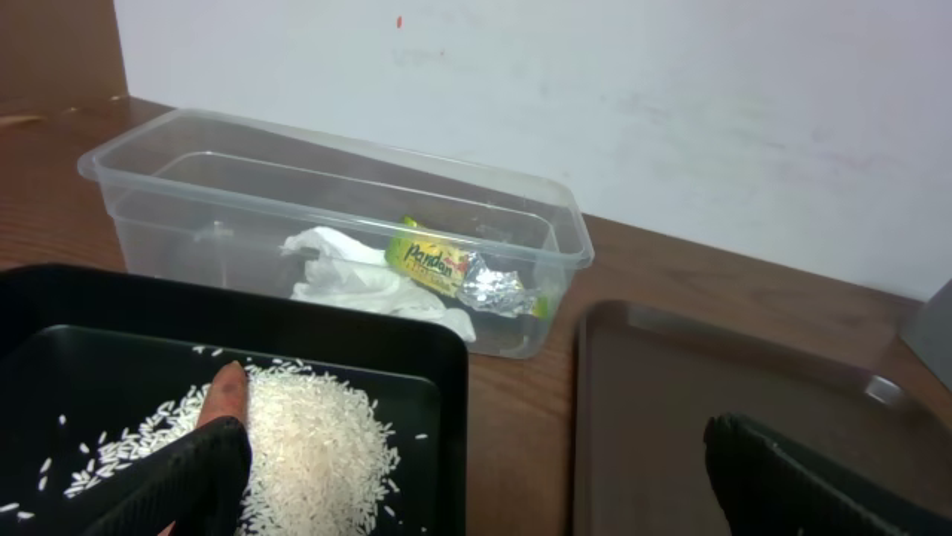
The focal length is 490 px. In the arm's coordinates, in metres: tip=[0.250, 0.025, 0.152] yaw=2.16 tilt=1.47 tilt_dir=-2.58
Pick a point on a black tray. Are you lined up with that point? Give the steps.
Black tray: at (104, 329)
Spot straight below the gripper: below the picture
Offset right in the picture: about -0.201 m
Offset up in the picture: about 0.172 m
Picture right, in the arm's axes = (cos(yaw), sin(yaw)) = (cos(2.16), sin(2.16)) = (-0.556, 0.831)
Picture up, in the arm's axes = (-sin(yaw), cos(yaw)) = (-0.831, -0.556)
Move = offset right * picture right + offset up * picture up = -0.201 * (-0.556, 0.831) + 0.172 * (-0.831, -0.556) = (-0.031, -0.263) m
New position = tip + move = (0.250, 0.025) + (-0.031, -0.263) = (0.219, -0.238) m
Distance to move = sqrt((-0.031)^2 + (-0.263)^2) = 0.265 m
Lined up (within 0.02 m)? 0.265 >= 0.02, so no
